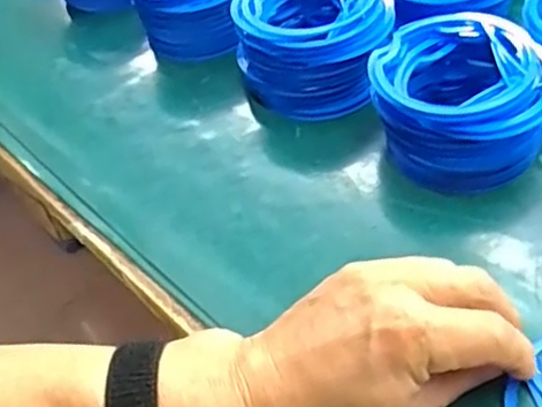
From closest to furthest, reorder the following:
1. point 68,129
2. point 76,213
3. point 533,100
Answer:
point 533,100
point 76,213
point 68,129

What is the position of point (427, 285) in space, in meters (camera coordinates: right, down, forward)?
(0.068, 0.036, 0.319)

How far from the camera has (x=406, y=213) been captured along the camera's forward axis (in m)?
0.434

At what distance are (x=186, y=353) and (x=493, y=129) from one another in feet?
0.700

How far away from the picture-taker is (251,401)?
0.310 m

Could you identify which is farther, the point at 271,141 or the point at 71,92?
the point at 71,92

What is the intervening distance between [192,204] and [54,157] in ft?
0.399

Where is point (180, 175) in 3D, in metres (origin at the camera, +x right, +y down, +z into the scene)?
(-0.060, -0.018, 0.486)

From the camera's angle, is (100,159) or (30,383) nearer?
(30,383)

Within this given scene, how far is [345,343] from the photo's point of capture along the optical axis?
304 millimetres

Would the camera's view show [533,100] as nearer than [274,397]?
No

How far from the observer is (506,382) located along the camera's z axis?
1.144ft

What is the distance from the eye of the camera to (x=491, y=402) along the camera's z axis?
0.346 m

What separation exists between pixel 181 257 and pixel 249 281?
0.048 meters

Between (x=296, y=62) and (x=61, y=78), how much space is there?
0.677 feet

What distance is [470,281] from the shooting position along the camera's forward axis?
324mm

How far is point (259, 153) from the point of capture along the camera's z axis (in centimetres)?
48.8

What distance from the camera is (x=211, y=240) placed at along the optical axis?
1.448ft

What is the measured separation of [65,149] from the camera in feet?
1.728

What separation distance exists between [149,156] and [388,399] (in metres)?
0.268

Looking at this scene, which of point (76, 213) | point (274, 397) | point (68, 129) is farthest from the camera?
point (68, 129)

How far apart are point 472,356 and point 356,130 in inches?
8.66

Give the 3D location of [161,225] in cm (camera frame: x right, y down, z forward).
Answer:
(-6.8, 1.4, 45.9)
